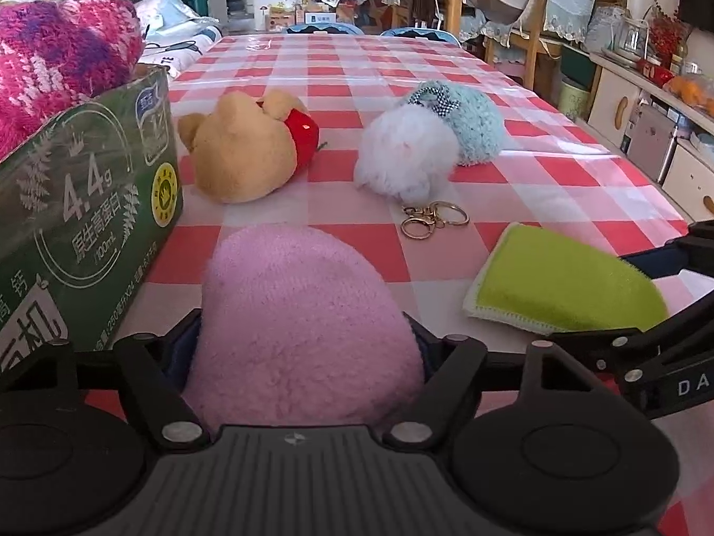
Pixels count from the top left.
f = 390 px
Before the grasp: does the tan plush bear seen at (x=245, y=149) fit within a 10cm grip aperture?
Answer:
Yep.
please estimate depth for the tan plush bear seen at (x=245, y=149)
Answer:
Approximately 22cm.
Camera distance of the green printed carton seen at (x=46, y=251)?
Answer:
Approximately 11cm.
